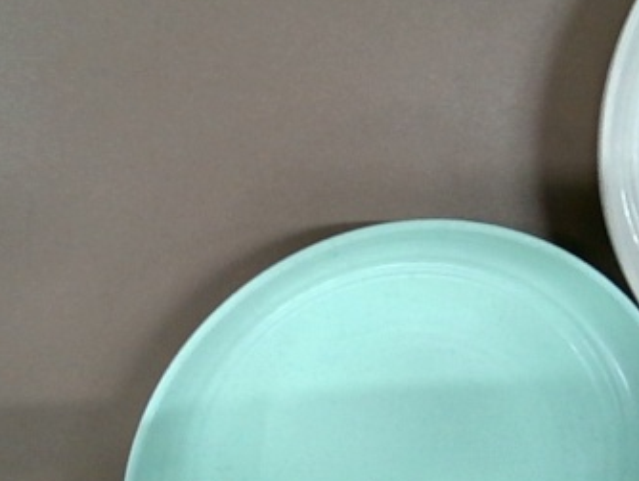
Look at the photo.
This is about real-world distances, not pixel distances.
The distance from pixel (142, 451) to pixel (301, 273) is seven centimetres.
The direct distance between pixel (113, 209) and pixel (460, 196) works out to twelve centimetres.
The camera's distance to pixel (142, 451) comes out to twenty-three centimetres.
Pixel (255, 353) lies at a distance from pixel (44, 261) of about eight centimetres.
